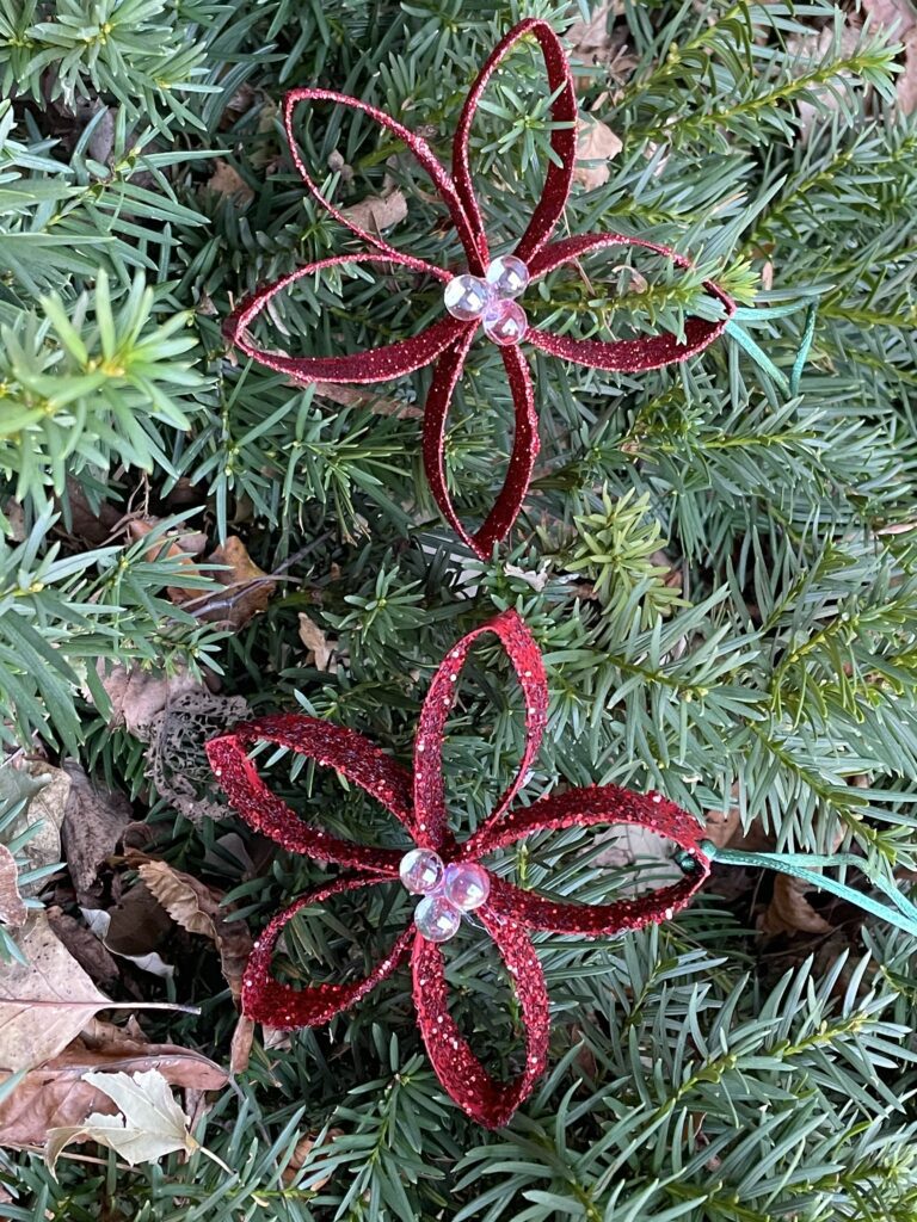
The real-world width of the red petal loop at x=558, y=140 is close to 26 millimeters.
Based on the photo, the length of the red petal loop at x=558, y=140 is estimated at 50 millimeters.
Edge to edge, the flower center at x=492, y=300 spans 19 millimeters.
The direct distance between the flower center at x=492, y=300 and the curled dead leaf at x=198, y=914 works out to 153 millimeters.
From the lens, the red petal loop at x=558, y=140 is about 378 millimeters away.
